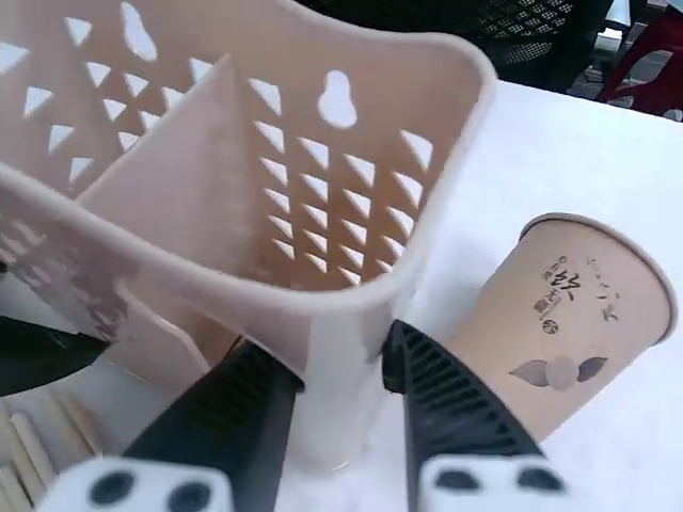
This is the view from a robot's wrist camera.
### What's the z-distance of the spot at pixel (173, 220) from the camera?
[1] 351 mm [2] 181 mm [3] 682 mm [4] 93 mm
[2] 181 mm

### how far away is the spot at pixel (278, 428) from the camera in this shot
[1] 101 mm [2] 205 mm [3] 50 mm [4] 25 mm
[1] 101 mm

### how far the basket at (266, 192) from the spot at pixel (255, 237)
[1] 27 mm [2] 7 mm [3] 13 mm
[1] 27 mm

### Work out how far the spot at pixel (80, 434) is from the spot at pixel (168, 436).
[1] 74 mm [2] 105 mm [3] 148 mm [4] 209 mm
[3] 148 mm

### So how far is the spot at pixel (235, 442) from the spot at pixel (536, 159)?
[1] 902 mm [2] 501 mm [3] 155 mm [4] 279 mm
[4] 279 mm

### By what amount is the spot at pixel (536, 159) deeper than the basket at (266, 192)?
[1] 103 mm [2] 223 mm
[1] 103 mm

